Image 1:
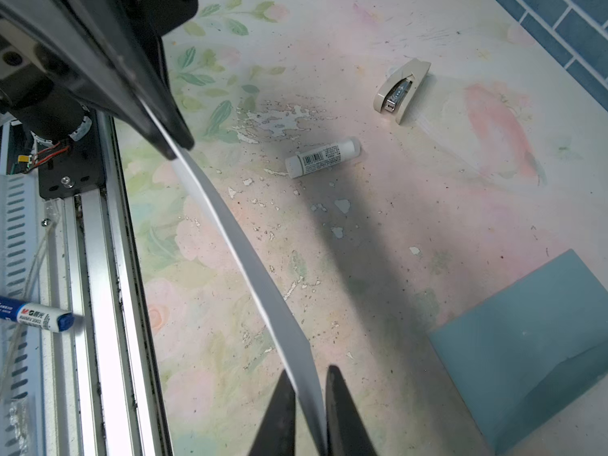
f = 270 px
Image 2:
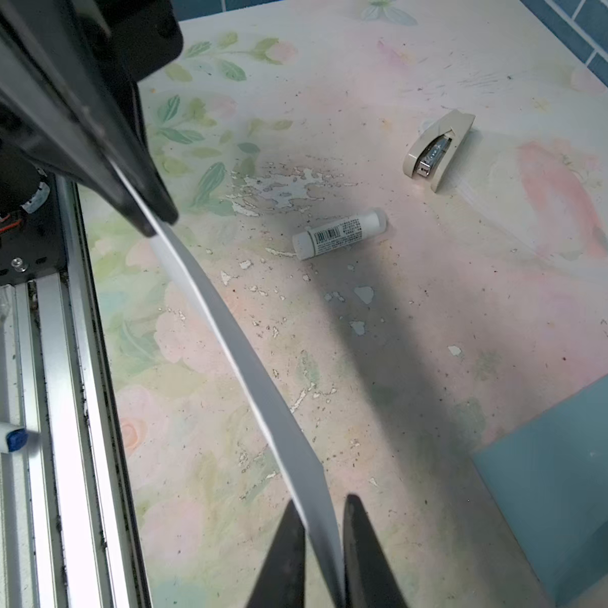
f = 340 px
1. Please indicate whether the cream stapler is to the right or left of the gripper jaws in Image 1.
right
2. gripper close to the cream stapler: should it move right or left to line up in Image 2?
right
